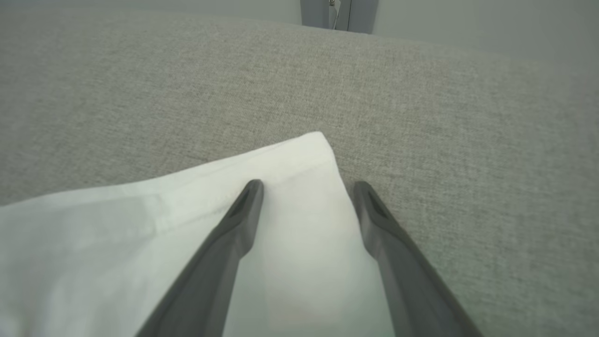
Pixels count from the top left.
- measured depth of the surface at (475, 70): 0.139 meters.
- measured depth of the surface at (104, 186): 0.112 meters.
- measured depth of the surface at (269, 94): 0.135 meters.
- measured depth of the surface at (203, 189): 0.107 meters.
